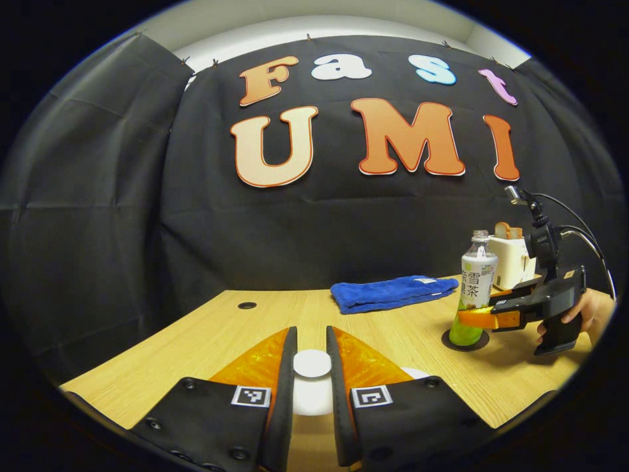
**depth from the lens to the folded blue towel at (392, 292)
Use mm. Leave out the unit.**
561

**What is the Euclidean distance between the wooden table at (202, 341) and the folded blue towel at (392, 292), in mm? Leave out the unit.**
506

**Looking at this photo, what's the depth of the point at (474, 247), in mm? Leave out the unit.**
270

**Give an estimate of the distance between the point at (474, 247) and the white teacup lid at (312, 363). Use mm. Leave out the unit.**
312

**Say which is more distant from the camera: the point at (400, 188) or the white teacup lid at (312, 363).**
point at (400, 188)

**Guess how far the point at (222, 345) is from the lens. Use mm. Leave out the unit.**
354

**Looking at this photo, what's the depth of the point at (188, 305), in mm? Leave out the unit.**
757

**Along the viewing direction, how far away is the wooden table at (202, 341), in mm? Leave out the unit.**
354

